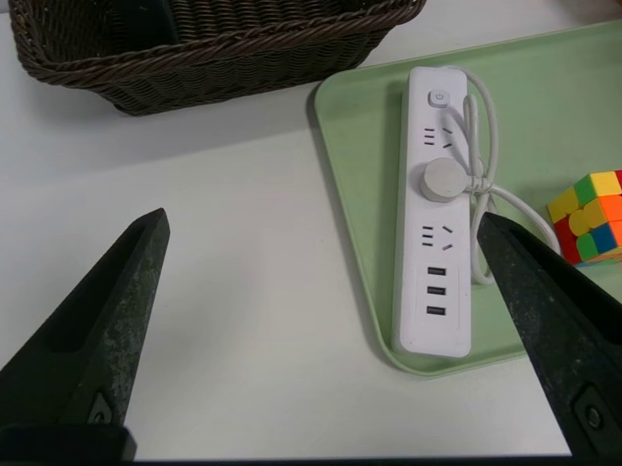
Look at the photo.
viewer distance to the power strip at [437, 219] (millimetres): 311
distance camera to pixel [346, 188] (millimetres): 354
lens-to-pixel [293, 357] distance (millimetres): 308
